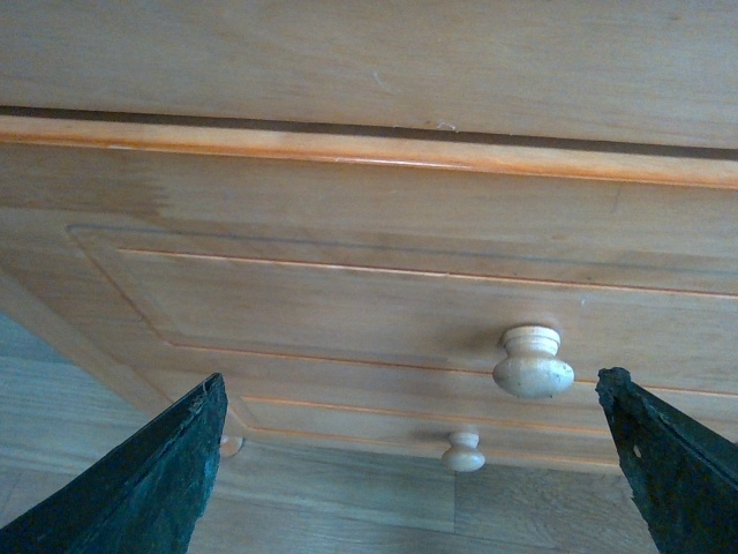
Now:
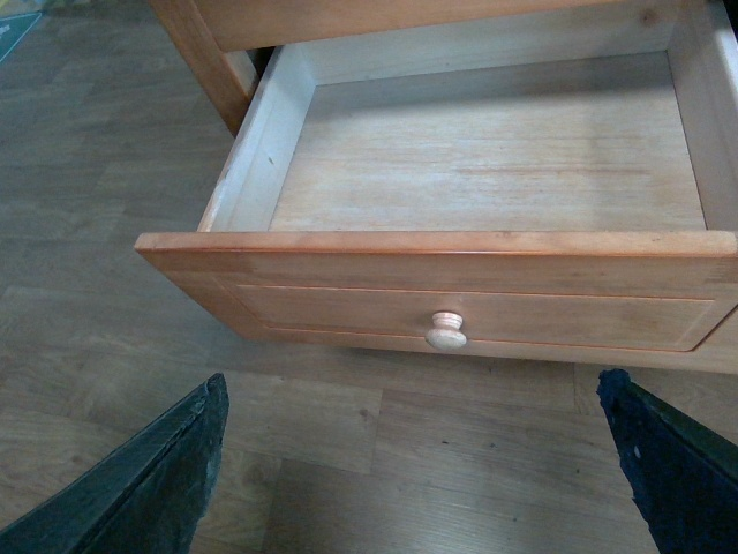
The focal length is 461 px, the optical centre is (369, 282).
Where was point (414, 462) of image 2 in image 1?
out of view
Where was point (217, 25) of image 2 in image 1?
out of view
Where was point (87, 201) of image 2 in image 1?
out of view
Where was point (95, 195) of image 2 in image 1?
out of view
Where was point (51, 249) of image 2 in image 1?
out of view
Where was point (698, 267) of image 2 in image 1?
out of view
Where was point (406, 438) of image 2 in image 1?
out of view
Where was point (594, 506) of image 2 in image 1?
out of view
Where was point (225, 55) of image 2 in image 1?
out of view
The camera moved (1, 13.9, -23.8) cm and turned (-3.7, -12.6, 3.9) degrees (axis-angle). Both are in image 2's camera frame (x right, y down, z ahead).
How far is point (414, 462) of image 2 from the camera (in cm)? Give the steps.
Match in image 1: out of view, so can't triangulate
Depth by eye ≈ 56.8 cm
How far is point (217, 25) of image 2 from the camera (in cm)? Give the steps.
Match in image 1: out of view, so can't triangulate
Depth by eye ≈ 34.8 cm
